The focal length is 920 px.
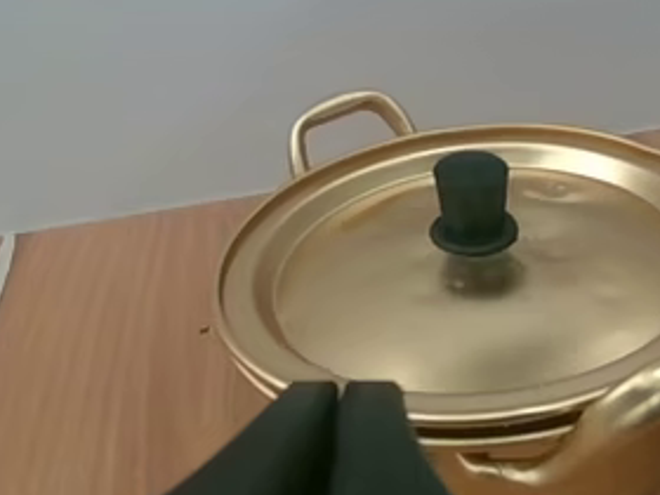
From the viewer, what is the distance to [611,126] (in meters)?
0.499

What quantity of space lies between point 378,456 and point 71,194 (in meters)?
0.428

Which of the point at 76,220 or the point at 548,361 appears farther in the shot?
the point at 76,220

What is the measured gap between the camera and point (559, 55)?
475mm

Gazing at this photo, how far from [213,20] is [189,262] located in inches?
4.70

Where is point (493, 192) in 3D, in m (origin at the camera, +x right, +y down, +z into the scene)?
(0.050, -0.017, 0.276)

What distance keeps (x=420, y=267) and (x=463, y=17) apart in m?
0.219

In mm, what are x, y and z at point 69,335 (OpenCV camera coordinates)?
(-112, 38, 420)

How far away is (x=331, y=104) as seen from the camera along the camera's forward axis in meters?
0.367

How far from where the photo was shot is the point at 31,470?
0.352 metres

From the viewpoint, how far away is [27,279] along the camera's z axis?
46.8 cm

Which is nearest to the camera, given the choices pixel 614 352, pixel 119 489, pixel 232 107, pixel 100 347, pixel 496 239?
pixel 614 352

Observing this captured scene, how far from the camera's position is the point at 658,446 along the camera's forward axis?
0.859ft

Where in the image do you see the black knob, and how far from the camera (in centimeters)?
[474,206], 27.7 centimeters

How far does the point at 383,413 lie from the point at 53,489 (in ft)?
0.851

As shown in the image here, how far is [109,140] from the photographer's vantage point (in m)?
0.486

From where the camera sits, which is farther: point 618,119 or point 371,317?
point 618,119

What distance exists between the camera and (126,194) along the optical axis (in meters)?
0.503
